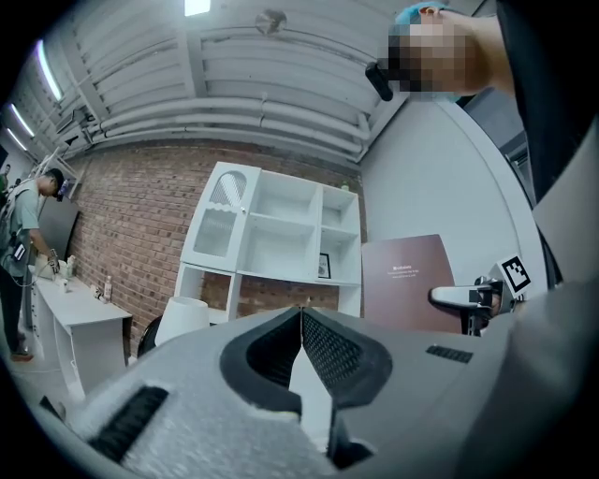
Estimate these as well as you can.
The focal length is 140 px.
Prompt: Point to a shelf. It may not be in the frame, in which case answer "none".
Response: (281, 235)

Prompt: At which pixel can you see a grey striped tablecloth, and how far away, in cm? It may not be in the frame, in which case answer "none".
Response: none

